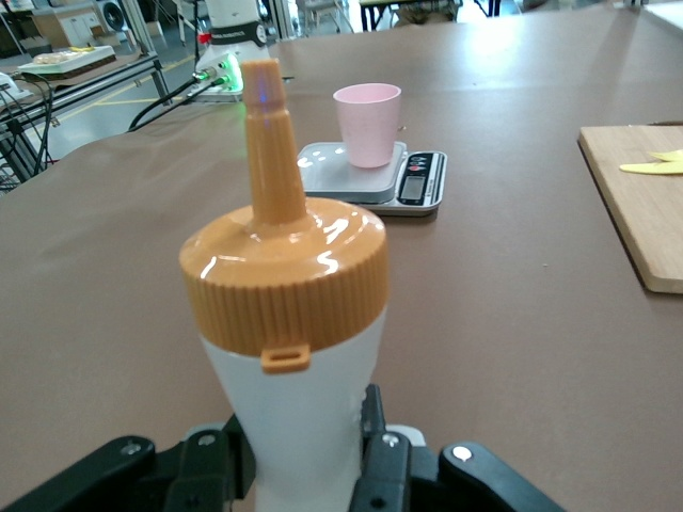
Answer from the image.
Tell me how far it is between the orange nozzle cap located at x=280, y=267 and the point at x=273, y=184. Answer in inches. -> 0.8
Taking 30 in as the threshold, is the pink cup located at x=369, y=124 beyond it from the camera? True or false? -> false
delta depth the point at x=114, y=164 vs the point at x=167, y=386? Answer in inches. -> 15.9
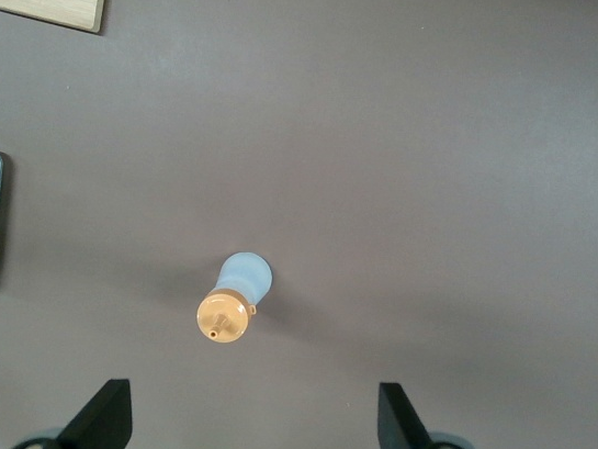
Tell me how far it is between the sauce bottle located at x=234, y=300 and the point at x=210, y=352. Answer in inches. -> 8.7
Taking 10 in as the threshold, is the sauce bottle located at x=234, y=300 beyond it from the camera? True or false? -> true
